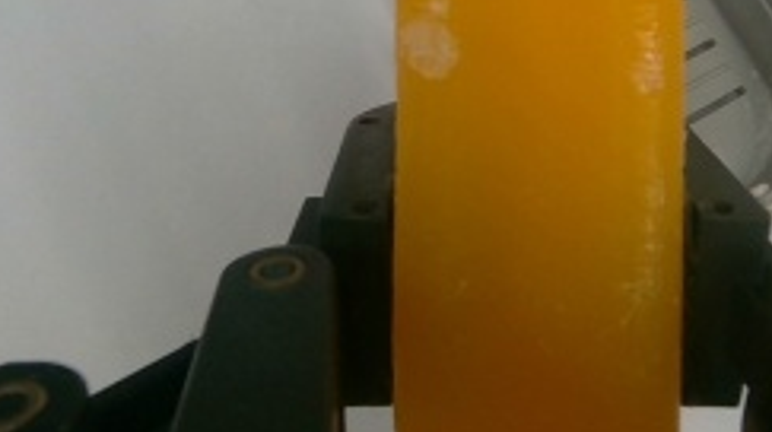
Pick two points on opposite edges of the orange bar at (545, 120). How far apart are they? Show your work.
Real span ≈ 2.9 cm
Edge pixels: (398, 120), (681, 120)
Span in the image = 681 - 398 = 283 px
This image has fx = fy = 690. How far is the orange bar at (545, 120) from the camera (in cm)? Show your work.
Depth = focal length * real span / span in the image = 690 * 2.9 / 283 = 7.1 cm
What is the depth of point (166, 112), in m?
0.228
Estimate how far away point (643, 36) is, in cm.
6.9
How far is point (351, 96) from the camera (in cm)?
22.9
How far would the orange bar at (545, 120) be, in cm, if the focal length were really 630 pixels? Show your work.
Depth = focal length * real span / span in the image = 630 * 2.9 / 283 = 6.5 cm
